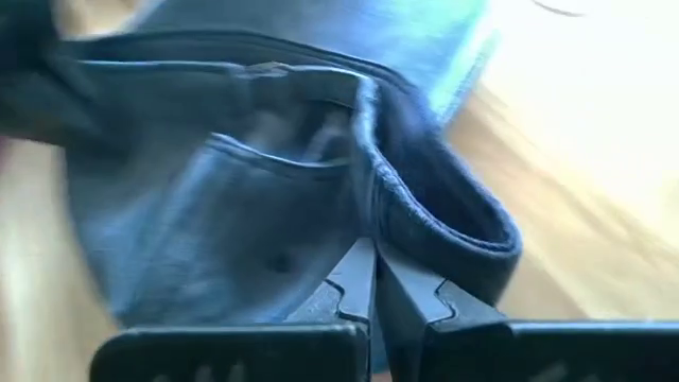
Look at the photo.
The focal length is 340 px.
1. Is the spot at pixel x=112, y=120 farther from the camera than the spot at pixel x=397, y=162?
yes
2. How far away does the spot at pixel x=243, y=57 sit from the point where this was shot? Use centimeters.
16.6 cm
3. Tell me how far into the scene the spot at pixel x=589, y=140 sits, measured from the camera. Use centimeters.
15.7 cm
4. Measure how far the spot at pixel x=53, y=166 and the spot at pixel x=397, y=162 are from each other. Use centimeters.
21.4 cm
